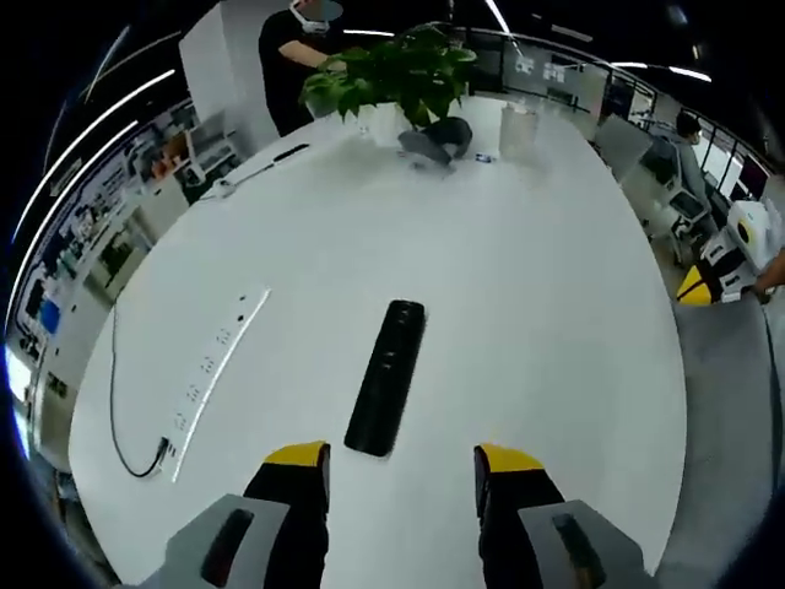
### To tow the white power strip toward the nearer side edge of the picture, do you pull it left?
yes

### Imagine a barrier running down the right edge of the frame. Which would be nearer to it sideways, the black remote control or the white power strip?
the black remote control

